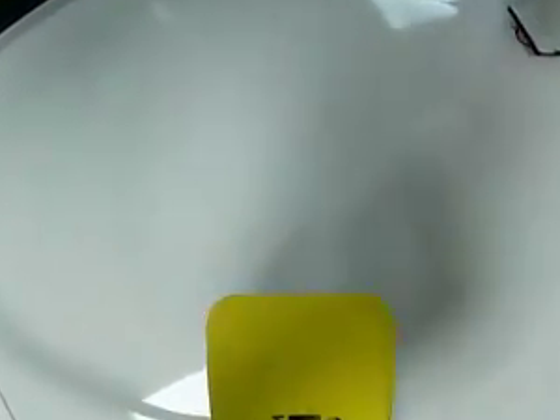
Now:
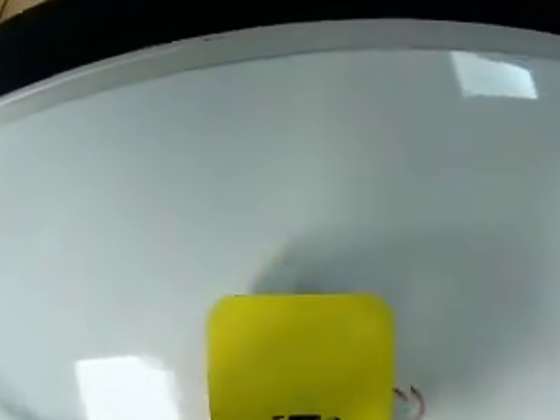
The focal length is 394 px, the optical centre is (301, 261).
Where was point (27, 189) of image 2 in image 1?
out of view
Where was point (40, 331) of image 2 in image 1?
[311, 24]
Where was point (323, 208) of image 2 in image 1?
out of view
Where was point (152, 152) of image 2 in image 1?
out of view
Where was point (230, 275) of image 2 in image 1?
out of view
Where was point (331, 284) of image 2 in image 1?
out of view
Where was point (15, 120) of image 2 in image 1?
out of view
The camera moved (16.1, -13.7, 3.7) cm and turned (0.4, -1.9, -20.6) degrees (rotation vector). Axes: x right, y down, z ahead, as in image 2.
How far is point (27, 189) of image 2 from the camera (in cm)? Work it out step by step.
Same point in image 1: out of view, so can't triangulate
Depth by eye ≈ 13.8 cm
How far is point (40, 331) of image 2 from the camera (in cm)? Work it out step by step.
Same point in image 1: (311, 24)
Lens distortion: too large to triangulate
Depth by eye ≈ 13.6 cm
